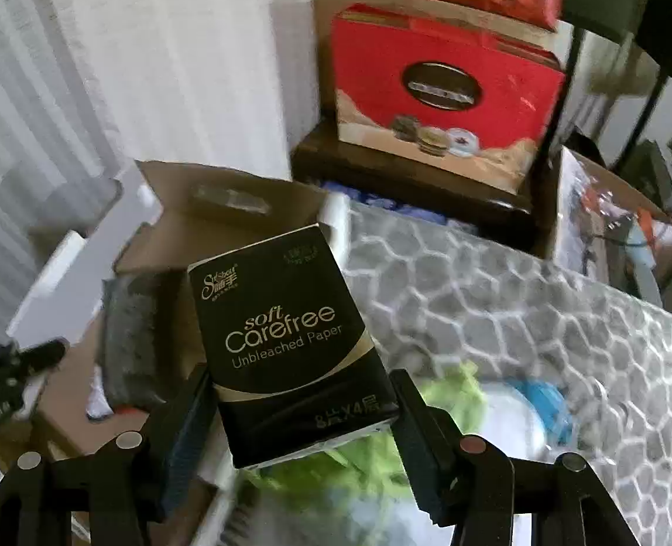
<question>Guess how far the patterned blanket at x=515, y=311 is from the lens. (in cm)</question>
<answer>I'd say 24.1 centimeters.</answer>
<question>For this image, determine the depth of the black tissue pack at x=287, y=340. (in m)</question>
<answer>Approximately 0.103 meters.</answer>
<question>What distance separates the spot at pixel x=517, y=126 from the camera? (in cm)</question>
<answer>Approximately 45.2 centimeters.</answer>
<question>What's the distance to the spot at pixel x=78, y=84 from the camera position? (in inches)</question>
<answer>Maybe 9.5 inches.</answer>
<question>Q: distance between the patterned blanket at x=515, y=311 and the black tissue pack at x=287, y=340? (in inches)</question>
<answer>approx 7.9 inches</answer>
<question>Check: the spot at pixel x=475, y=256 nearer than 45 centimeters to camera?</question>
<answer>yes</answer>
